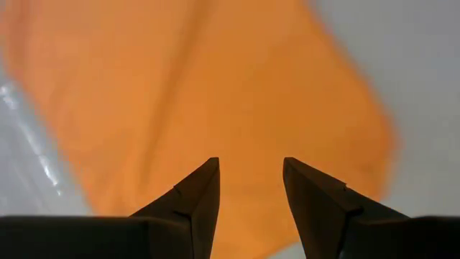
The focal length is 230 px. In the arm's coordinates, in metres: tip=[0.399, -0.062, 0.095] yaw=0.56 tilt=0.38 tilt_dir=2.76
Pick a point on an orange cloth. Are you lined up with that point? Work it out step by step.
Orange cloth: at (186, 93)
Where the gripper would land: (269, 148)
Offset right in the image ≈ -0.077 m
Offset up in the image ≈ 0.049 m
Image right, in the arm's axes = (cos(yaw), sin(yaw)) = (cos(0.56), sin(0.56)) = (0.847, 0.531)
Image up, in the arm's axes = (-sin(yaw), cos(yaw)) = (-0.531, 0.847)
Move = offset right × image right + offset up × image up = -0.077 × (0.847, 0.531) + 0.049 × (-0.531, 0.847) = (-0.091, 0.001) m
Goal = tip + move = (0.399, -0.062) + (-0.091, 0.001) = (0.308, -0.061) m
Distance to move = √((-0.091)² + 0.001²) = 0.091 m
Lined up (within 0.02 m)? 0.091 ≥ 0.02, so no
